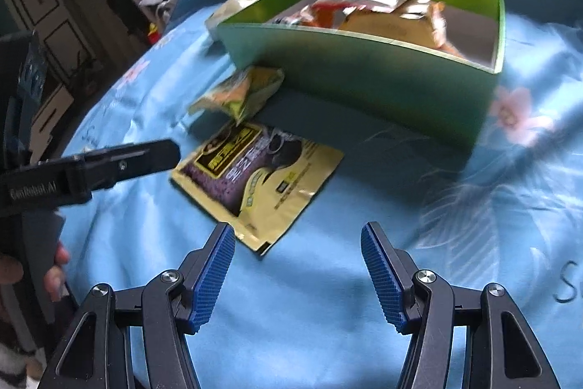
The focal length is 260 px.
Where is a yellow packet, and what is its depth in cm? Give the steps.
Location: (254, 175)
Edge pixels: (214, 218), (287, 133)
Span in the image = √((287 − 214)² + (218 − 133)²) = 112 px
Physical span ≈ 8.6 cm
Depth = focal length × physical span ÷ span in the image = 260 × 8.6 ÷ 112 = 20.0 cm
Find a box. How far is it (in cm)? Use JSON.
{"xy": [435, 93], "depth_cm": 14.4}
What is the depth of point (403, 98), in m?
0.168
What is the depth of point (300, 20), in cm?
24.1
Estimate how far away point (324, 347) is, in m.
0.106
